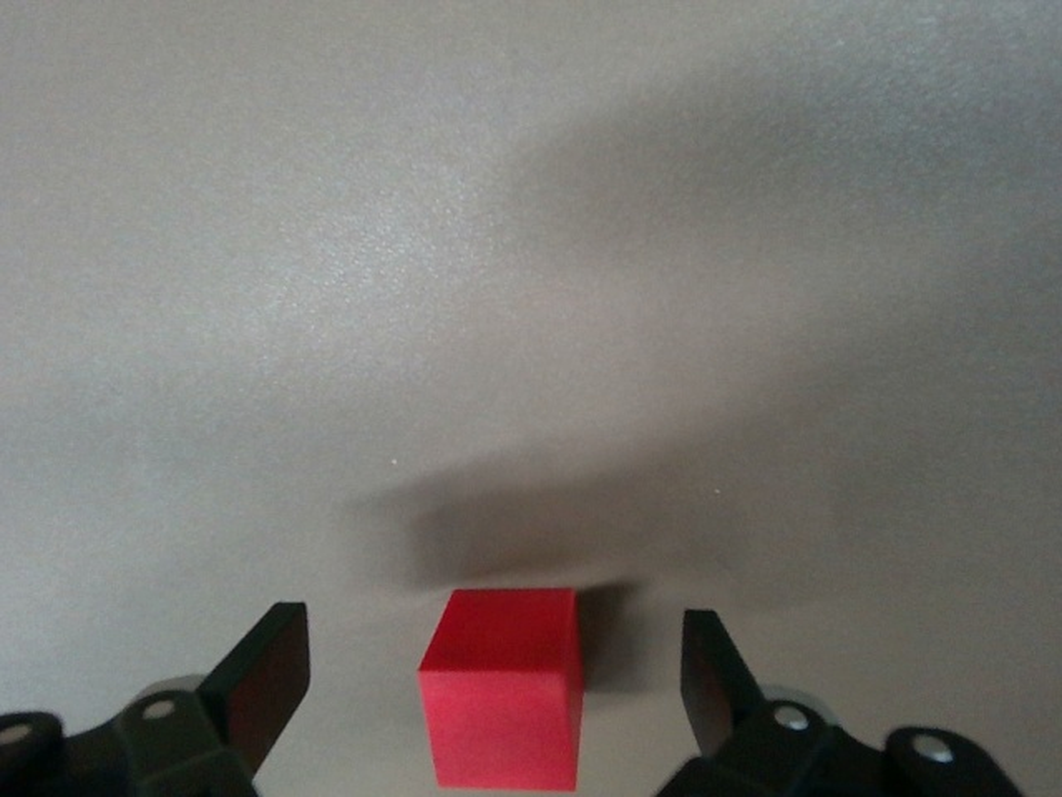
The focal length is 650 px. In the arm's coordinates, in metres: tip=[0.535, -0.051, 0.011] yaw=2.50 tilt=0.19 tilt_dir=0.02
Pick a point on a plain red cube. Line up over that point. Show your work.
Plain red cube: pixel (503, 684)
Where the gripper would land: (495, 648)
Error right in the picture ≈ 0.004 m
Error up in the picture ≈ -0.002 m
Picture right, in the arm's axes = (cos(yaw), sin(yaw)) = (cos(2.50), sin(2.50)) = (-0.801, 0.598)
Picture up, in the arm's axes = (-sin(yaw), cos(yaw)) = (-0.598, -0.801)
Move = error right * picture right + error up * picture up = 0.004 * (-0.801, 0.598) + (-0.002) * (-0.598, -0.801) = (-0.002, 0.004) m
Target = tip + move = (0.535, -0.051) + (-0.002, 0.004) = (0.533, -0.047) m
Distance to move = sqrt((-0.002)^2 + 0.004^2) = 0.004 m
Lined up already (within 0.02 m)? 0.004 < 0.02, so yes
